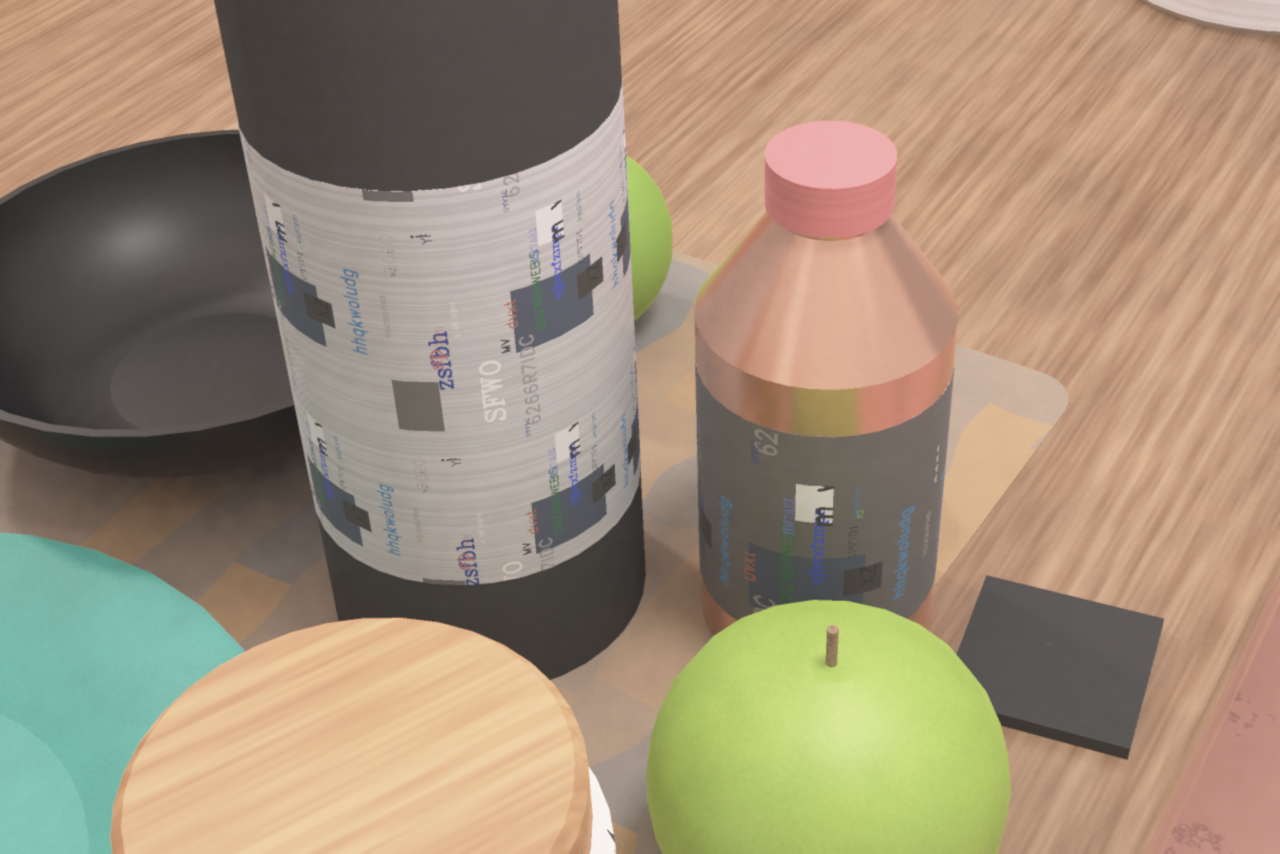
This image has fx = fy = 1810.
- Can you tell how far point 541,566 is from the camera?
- 0.456 meters.
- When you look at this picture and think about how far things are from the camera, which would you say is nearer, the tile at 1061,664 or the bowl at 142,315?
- The tile.
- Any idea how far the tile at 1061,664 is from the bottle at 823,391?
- 0.114 meters.
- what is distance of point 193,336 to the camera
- 0.603 meters.
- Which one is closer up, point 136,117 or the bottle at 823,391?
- The bottle at 823,391.
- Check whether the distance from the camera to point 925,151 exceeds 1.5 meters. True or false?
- False.
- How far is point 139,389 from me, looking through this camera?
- 0.581 meters.
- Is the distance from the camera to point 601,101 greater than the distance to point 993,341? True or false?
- False.
